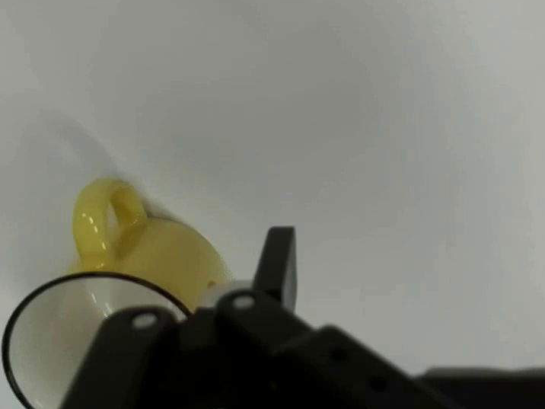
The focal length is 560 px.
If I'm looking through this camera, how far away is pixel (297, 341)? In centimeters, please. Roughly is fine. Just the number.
10

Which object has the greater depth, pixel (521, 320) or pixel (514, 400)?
pixel (521, 320)

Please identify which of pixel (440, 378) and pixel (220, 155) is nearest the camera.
pixel (440, 378)

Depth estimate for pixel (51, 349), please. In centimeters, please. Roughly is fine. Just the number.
31

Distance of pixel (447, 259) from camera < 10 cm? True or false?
False

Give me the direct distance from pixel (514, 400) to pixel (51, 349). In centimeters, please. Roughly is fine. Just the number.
27

